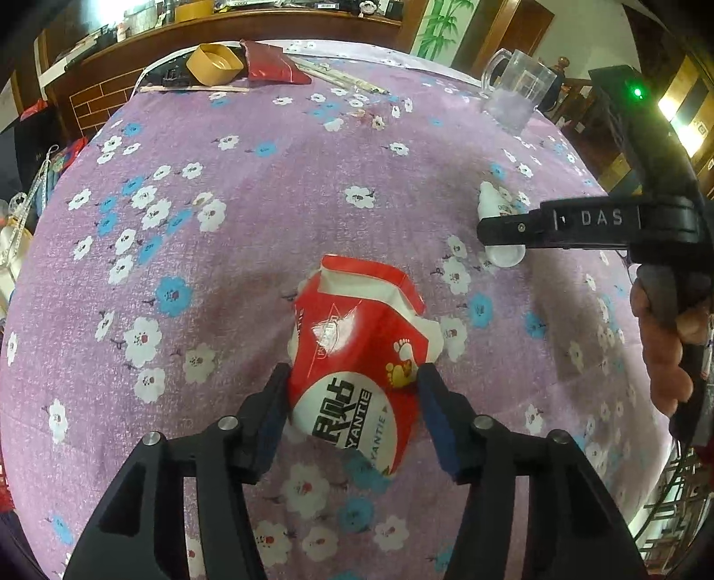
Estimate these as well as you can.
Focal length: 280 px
More than 200 millimetres between the camera and the spot at 369,478?
A: Yes B: No
Answer:
B
What depth does the camera see the spot at 440,133 at?
A: 85 millimetres B: 266 millimetres C: 470 millimetres D: 150 millimetres
Answer:
B
Check whether the spot at 448,271 lies at a greater depth than the spot at 554,218.
A: No B: Yes
Answer:
B
How far does the spot at 549,281 lie from the point of view of this shot?
A: 370 millimetres B: 103 millimetres C: 55 millimetres D: 195 millimetres
Answer:
D
